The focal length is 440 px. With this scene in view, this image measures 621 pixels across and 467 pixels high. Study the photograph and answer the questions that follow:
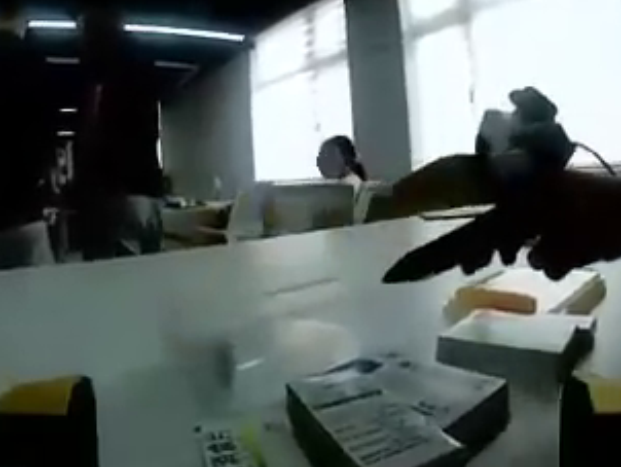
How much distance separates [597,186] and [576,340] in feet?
0.571

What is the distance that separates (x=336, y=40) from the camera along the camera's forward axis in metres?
3.913

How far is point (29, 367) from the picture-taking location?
403mm

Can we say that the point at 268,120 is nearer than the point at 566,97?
No

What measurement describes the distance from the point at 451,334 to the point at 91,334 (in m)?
0.452

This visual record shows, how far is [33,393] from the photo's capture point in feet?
0.269

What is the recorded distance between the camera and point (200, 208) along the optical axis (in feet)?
12.207

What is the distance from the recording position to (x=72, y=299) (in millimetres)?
706

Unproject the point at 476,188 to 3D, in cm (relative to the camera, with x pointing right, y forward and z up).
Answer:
(10.3, 25.6, 2.7)

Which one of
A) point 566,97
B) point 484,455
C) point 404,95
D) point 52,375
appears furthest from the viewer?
point 404,95

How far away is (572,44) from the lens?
83.81 inches

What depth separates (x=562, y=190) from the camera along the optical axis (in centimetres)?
26.9

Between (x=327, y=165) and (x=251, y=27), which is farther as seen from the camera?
(x=251, y=27)

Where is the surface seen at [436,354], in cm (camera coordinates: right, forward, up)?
(12.1, 40.1, -12.1)

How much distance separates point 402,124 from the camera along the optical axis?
3.406 metres

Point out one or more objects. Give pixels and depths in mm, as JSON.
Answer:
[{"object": "white table", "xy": [35, 328], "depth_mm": 538}, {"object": "white box", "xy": [508, 344], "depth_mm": 353}]

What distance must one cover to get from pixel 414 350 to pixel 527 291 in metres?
0.201

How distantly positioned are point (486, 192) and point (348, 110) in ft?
12.588
